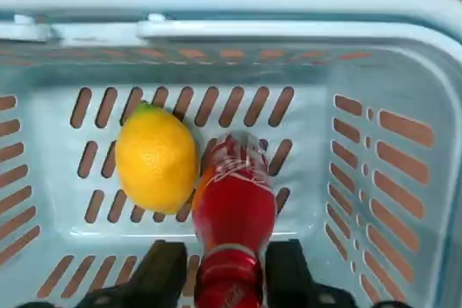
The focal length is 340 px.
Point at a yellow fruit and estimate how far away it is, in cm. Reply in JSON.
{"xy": [156, 157], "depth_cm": 24.8}
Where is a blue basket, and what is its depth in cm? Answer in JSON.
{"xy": [455, 110], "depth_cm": 13.7}
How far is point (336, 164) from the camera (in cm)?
27.9
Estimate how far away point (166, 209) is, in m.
0.268
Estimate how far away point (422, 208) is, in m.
0.167
